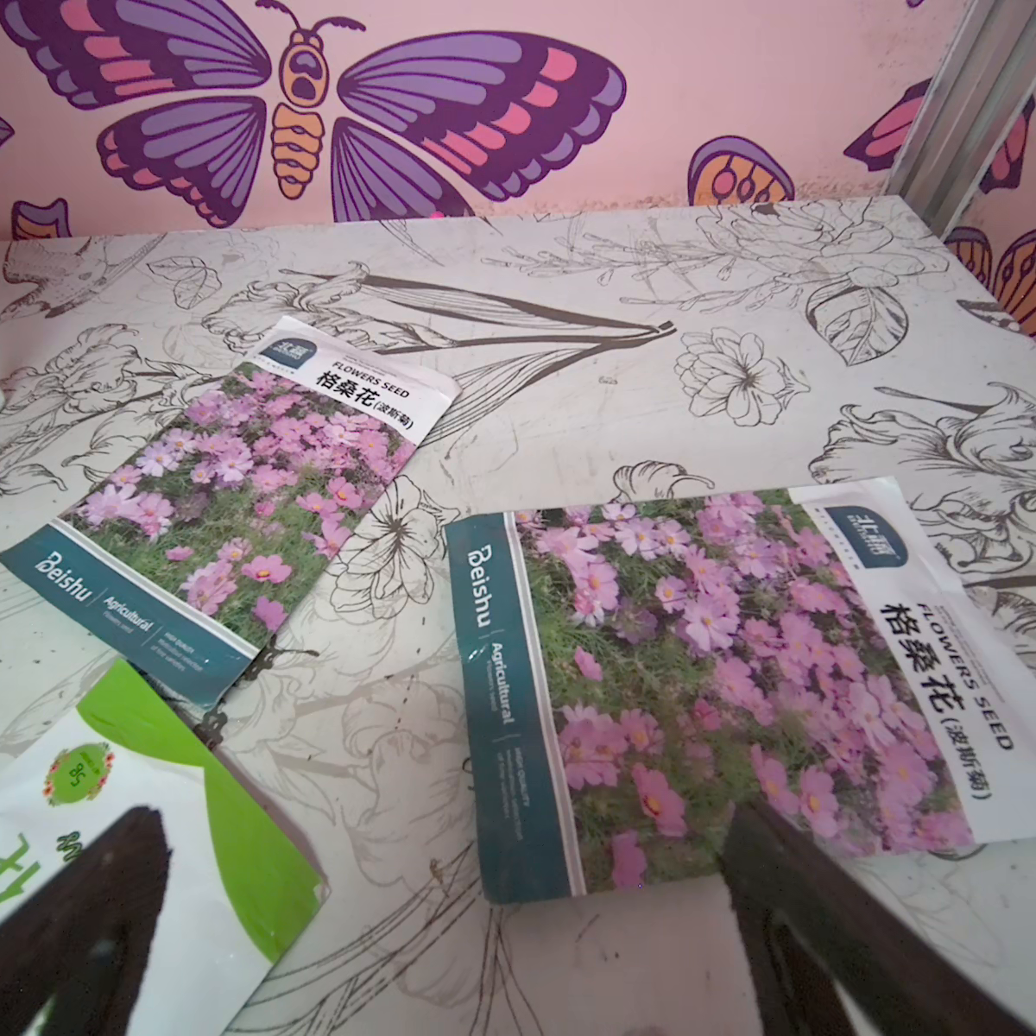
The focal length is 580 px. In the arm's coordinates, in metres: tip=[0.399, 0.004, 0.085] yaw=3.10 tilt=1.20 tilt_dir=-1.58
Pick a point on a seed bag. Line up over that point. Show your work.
Seed bag: at (713, 653)
Going straight down, the gripper lands at: (465, 930)
Error right in the picture ≈ 0.081 m
Error up in the picture ≈ 0.067 m
Picture right, in the arm's axes = (cos(yaw), sin(yaw)) = (cos(3.10), sin(3.10)) = (-0.999, 0.042)
Picture up, in the arm's axes = (-sin(yaw), cos(yaw)) = (-0.042, -0.999)
Move = error right · picture right + error up · picture up = 0.081 · (-0.999, 0.042) + 0.067 · (-0.042, -0.999) = (-0.084, -0.064) m
New position = tip + move = (0.399, 0.004) + (-0.084, -0.064) = (0.315, -0.060) m
Distance to move = √((-0.084)² + (-0.064)²) = 0.106 m
Lined up already (within 0.02 m)? 0.106 ≥ 0.02, so no
